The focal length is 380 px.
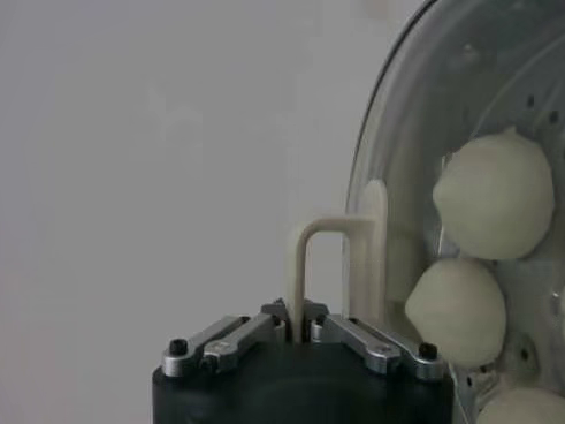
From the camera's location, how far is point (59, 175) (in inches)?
19.45

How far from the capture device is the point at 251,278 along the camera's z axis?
1.716 feet

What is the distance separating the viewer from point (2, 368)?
481 mm

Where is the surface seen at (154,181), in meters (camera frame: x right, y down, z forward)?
(-0.172, -0.041, 0.508)

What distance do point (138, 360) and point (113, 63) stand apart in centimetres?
39.8

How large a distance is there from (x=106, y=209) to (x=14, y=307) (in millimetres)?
173

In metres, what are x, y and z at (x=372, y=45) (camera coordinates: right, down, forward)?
(0.127, -0.234, 0.535)

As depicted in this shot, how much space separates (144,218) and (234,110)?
19.0 cm

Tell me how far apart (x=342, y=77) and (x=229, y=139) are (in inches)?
7.04

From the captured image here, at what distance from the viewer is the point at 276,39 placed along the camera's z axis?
0.521 m

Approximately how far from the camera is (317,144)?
518 mm

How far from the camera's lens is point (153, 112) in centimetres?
50.6

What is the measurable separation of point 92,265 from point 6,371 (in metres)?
0.172

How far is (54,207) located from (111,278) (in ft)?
0.387

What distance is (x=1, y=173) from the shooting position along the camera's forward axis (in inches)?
19.14

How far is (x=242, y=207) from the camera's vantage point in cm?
52.4

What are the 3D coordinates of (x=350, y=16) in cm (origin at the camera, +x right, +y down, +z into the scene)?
(9.6, -27.5, 53.5)

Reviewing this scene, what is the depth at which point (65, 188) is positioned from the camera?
0.495 metres
